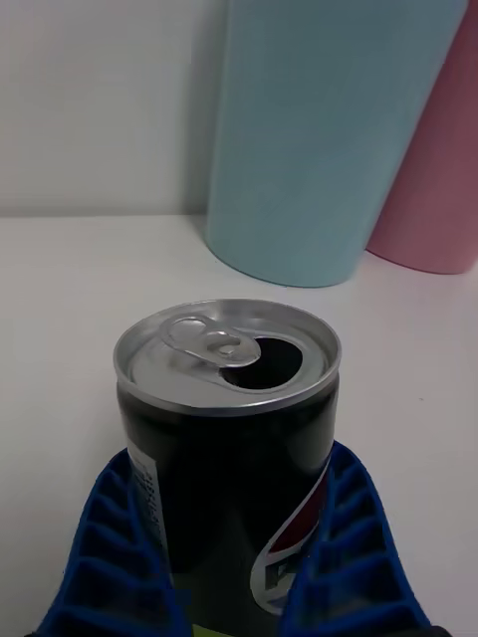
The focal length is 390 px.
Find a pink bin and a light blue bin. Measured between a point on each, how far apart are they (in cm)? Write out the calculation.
Pink bin: pixel (432, 211), depth ≈ 35.8 cm
Light blue bin: pixel (313, 126), depth ≈ 25.7 cm
Difference in the image plane ≈ 13.3 cm
Depth difference = 35.8 - 25.7 = 10.1 cm
Total distance = √(difference in the image plane² + depth difference²) = √(13.3² + 10.1²) = 16.7 cm
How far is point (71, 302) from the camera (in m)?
0.270
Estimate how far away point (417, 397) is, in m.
0.247
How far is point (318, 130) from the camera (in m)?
0.257
